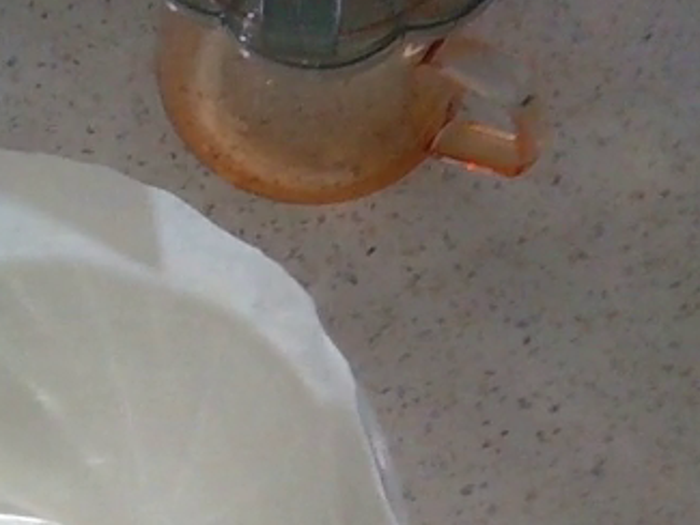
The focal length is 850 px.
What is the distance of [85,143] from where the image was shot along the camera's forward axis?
11.63 inches

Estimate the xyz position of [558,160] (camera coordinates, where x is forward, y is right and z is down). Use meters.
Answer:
(0.304, 0.071, -0.034)

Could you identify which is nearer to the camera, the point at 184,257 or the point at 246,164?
the point at 184,257

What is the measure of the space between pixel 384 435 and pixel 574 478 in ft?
0.206

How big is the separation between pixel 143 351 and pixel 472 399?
0.204 meters

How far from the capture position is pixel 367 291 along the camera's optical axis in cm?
28.7

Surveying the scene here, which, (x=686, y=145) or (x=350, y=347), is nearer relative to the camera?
(x=350, y=347)

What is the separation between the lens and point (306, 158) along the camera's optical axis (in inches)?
11.52

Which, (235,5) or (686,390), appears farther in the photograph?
(686,390)

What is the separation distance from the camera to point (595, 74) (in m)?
0.314

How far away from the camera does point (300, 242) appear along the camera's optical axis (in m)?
0.290

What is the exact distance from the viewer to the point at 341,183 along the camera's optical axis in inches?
11.28

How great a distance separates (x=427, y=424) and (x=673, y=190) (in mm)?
118

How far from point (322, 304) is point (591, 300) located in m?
0.090

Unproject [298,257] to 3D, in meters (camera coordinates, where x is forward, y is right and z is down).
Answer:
(0.289, -0.018, -0.001)

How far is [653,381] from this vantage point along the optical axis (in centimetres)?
28.5

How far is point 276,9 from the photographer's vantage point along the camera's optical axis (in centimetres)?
14.6
